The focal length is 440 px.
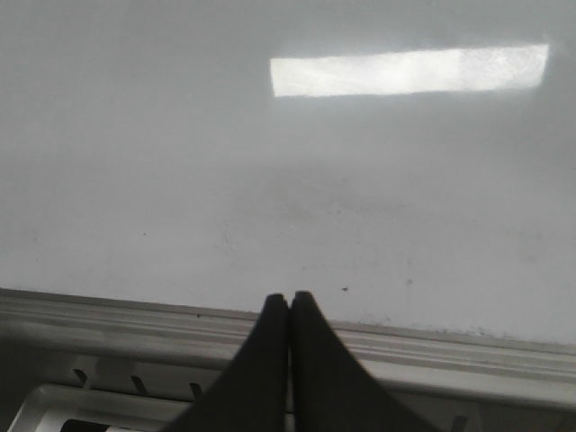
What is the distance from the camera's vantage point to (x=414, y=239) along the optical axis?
6.39 inches

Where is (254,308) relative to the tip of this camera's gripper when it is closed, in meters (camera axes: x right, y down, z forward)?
(-0.015, 0.006, 0.046)

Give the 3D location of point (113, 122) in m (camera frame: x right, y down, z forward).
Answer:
(-0.076, -0.036, 0.189)

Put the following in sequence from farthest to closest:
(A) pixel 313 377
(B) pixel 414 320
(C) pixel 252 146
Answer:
(C) pixel 252 146 → (B) pixel 414 320 → (A) pixel 313 377

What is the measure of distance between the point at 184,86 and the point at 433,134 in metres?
0.103

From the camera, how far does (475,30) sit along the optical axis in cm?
17.1

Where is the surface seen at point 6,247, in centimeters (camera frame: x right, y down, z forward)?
(-12.2, 1.7, 19.1)

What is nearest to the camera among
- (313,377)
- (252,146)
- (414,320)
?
(313,377)

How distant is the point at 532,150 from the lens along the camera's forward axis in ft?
0.532

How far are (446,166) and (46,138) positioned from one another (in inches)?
6.64

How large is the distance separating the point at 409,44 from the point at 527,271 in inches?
3.75

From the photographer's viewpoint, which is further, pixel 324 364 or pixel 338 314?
pixel 338 314

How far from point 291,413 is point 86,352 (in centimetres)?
10.5

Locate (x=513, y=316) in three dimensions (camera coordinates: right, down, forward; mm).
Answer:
(76, 37, 152)

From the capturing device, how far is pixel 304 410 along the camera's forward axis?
0.222 feet

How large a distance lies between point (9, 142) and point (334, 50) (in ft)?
0.486

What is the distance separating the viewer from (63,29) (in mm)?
199

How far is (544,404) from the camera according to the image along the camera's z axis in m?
0.132

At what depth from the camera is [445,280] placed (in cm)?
15.8

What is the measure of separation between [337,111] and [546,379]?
115 millimetres

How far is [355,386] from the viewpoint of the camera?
7.2cm

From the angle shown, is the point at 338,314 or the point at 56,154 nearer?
the point at 338,314

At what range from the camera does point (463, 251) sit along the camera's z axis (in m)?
0.160

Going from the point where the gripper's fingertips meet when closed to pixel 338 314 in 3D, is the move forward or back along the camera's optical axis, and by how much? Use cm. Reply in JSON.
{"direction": "forward", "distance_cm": 4.3}

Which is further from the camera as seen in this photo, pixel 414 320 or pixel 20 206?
pixel 20 206

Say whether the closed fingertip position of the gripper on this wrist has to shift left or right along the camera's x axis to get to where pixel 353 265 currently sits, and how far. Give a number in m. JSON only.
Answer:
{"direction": "right", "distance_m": 0.022}

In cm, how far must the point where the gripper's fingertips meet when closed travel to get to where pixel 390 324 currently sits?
5.2
